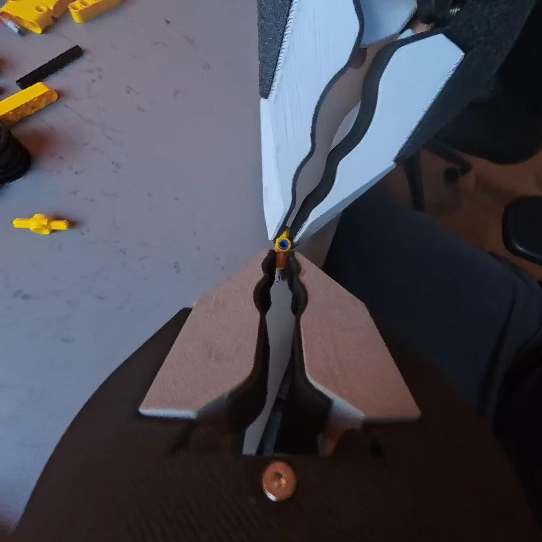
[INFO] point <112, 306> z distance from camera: 15.0 cm
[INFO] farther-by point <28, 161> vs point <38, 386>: 3.3 cm
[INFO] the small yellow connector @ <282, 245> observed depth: 14.6 cm
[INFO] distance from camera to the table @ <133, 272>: 15.7 cm
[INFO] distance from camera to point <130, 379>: 7.2 cm
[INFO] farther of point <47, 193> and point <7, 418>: point <47, 193>
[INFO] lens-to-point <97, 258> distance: 15.7 cm
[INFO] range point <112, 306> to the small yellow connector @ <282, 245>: 9.3 cm
